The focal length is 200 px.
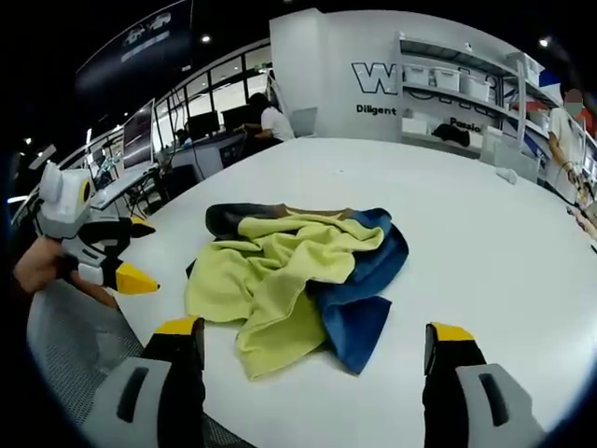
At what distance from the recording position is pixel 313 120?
1.939 meters

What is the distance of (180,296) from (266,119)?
2056 millimetres

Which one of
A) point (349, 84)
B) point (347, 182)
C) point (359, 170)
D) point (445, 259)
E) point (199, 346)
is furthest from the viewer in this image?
point (349, 84)

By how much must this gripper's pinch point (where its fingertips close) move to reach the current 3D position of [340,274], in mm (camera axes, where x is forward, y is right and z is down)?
(61, 20, -14)

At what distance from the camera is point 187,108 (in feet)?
11.358

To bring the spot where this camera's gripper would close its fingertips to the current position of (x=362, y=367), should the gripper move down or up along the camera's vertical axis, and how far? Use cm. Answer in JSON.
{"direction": "down", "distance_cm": 6.6}

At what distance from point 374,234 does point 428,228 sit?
0.422 feet

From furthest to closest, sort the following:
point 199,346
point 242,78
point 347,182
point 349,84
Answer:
point 242,78, point 349,84, point 347,182, point 199,346

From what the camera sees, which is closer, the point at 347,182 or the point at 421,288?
the point at 421,288

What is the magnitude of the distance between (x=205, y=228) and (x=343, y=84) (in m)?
2.643

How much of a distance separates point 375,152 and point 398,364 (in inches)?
30.64

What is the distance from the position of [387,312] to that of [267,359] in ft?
0.427

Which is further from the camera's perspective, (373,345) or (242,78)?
(242,78)

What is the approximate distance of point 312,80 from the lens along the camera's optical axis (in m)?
1.975

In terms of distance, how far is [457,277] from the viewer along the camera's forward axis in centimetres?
20.7

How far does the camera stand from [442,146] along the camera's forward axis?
1610 millimetres

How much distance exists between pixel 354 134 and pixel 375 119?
1.218 ft

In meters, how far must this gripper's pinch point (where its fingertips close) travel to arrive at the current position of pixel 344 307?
0.062

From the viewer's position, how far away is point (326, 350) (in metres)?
0.163

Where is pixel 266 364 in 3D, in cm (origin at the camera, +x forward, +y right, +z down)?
(15.2, -4.0, 12.4)

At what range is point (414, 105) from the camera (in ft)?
6.050

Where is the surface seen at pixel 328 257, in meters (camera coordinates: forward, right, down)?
(0.215, 0.022, 0.027)

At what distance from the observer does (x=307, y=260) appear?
0.204 metres

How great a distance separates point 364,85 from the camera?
194.9cm

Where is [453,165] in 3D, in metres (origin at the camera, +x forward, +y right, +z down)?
(0.613, 0.598, -0.276)

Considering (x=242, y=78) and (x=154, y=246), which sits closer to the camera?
(x=154, y=246)

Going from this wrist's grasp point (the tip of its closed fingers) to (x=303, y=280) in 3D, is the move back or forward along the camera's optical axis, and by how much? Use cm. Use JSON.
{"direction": "forward", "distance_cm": 2.2}
